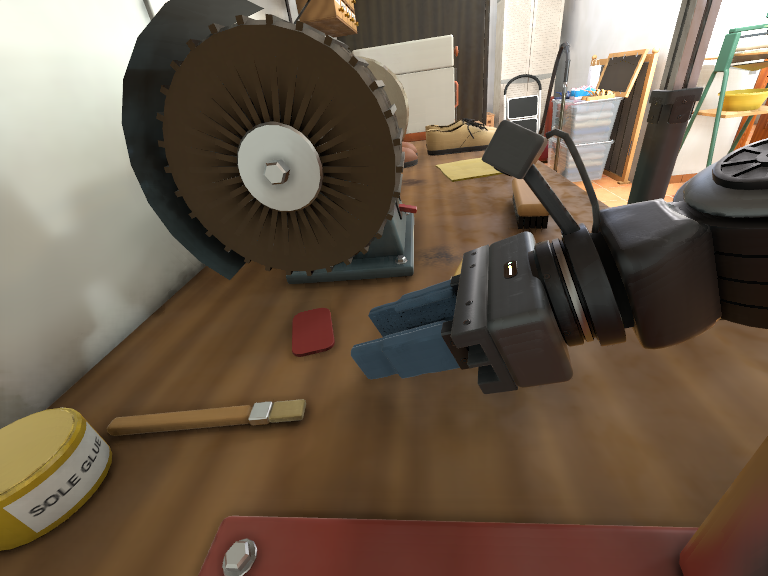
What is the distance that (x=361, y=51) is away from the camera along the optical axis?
114.1 centimetres

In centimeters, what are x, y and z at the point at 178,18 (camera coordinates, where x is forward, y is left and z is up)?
(19.8, 12.1, 15.8)

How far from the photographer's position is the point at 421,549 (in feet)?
0.503

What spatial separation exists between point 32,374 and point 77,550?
0.174 meters

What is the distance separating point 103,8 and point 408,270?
1.465ft

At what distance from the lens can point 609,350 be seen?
10.54 inches

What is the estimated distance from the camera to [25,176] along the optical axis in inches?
11.39

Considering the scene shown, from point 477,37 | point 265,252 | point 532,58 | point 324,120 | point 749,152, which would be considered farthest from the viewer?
point 532,58

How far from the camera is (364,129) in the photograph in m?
0.216

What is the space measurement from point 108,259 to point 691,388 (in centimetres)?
53.0

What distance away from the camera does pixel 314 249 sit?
264 mm

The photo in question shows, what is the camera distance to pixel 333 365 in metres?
0.292

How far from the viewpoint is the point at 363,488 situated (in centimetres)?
20.0

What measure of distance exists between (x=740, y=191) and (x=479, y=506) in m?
0.191

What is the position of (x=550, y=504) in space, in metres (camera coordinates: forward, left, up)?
(0.180, -0.089, -0.116)

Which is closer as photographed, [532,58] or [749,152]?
[749,152]

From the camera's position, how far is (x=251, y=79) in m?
0.207

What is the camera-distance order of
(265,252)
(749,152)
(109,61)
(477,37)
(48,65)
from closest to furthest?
(749,152) < (265,252) < (48,65) < (109,61) < (477,37)

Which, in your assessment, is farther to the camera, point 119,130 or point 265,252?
point 119,130

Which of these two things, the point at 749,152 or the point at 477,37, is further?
the point at 477,37

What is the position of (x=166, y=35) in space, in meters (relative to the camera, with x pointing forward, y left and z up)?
(0.205, 0.132, 0.153)

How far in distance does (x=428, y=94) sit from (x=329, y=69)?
1153 millimetres

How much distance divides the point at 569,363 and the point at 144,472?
27.5cm
